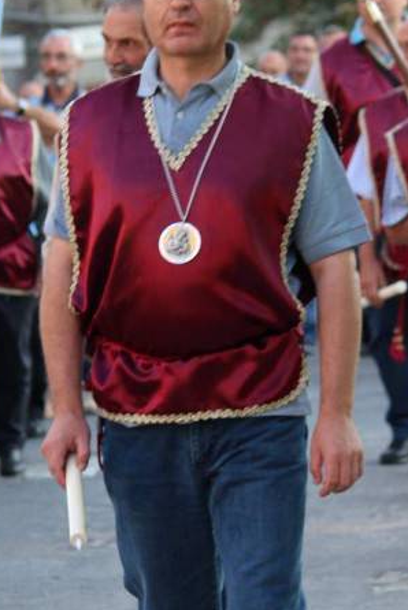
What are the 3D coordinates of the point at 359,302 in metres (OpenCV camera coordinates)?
(0.31, 0.00, 5.38)

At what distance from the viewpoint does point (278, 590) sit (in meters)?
5.28

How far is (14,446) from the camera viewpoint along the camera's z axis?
12.7m

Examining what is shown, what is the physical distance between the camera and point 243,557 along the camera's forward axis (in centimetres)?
529

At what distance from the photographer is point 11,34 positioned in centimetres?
4183

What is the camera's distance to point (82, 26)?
135 feet

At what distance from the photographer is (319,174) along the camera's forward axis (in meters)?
5.36

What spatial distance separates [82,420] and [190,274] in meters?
0.41

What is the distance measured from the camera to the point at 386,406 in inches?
560

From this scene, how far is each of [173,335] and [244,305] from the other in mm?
155

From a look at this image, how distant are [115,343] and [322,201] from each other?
504 mm

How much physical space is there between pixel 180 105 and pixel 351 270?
472mm

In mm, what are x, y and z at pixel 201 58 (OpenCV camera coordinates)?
(-4, -493, 5405)

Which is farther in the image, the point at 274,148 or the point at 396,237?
the point at 396,237

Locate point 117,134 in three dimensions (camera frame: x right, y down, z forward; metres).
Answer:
(-0.17, -0.34, 5.40)

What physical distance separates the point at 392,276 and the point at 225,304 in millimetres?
5891

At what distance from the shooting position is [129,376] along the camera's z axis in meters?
5.39

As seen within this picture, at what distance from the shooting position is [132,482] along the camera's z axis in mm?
5432

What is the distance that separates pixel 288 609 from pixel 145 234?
78 centimetres
